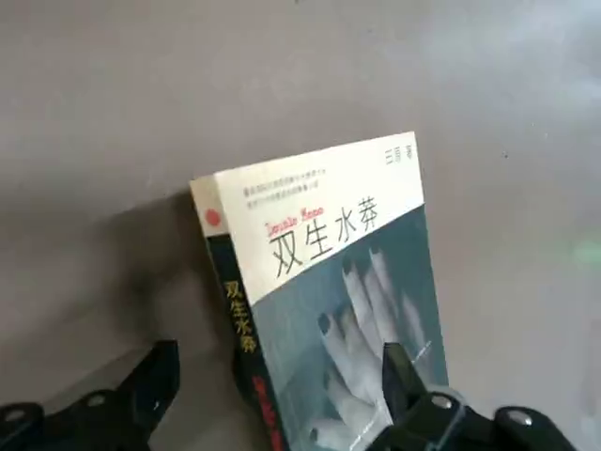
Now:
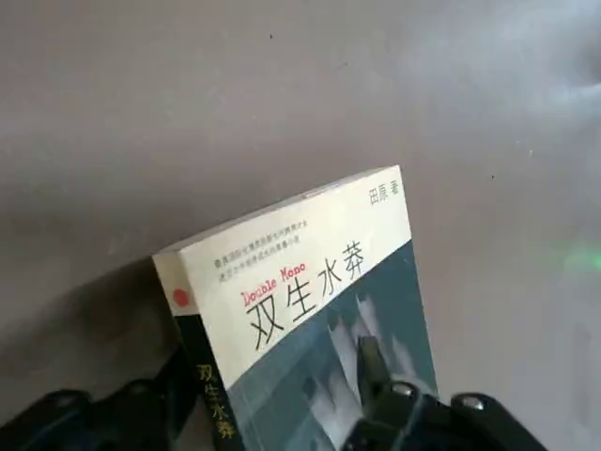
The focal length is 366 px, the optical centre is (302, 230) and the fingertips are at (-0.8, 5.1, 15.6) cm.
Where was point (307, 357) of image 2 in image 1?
[323, 294]
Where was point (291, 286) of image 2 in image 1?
[310, 226]
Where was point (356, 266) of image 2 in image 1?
[370, 220]
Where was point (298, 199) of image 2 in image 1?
[318, 150]
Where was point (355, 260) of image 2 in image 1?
[369, 214]
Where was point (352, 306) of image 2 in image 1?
[365, 256]
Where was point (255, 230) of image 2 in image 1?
[280, 170]
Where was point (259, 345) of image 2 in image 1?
[280, 273]
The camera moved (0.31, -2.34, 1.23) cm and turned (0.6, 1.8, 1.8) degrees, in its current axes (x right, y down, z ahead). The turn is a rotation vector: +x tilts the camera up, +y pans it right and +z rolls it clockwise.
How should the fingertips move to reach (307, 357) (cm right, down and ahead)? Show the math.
Match in image 1: (323, 294)
Lens distortion: small
Corrected for the turn = (323, 294) rotated by (-0.6, -1.8, -1.8) degrees = (314, 297)
Shift in y = 297 − 357 = -60 px
Pixels from centre = 297 − 230 = 67 px
Depth = (focal length × move down − pixels from centre × move ahead) / shift = (366 × (-2.34) − 67 × 1.23) / (-60) = (-856.44 − 82.41) / (-60) = -938.85 / (-60) = 15.6 cm
Right of the camera = (x − centre x) × depth / focal length = (307 − 302) × 15.6 / 366 = 0.2 cm
Down from the camera = (y − centre y) × depth / focal length = (357 − 230) × 15.6 / 366 = 5.4 cm
Offset = (right, down, depth) − fingertips = (0.2, 5.4, 15.6) − (-0.8, 5.1, 15.6) = (1.0, 0.3, 0.0) cm
Would the fingertips close on that exact spot? yes
